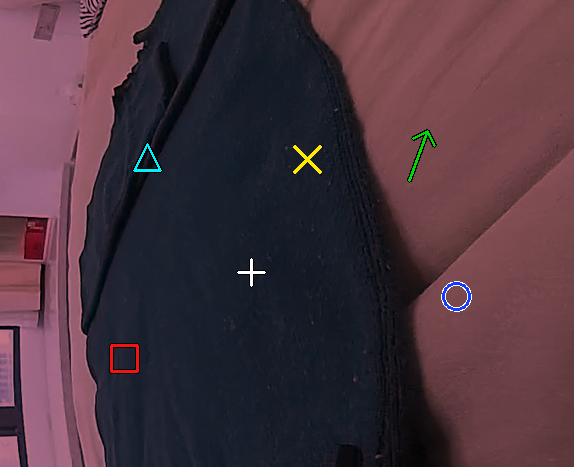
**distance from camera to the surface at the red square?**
16.9 inches

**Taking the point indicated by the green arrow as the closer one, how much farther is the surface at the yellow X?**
1.9 inches

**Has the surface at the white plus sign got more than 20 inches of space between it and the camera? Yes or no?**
no

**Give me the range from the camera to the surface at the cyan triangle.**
16.6 inches

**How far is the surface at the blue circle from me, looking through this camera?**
4.6 inches

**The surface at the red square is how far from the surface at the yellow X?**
12.5 inches

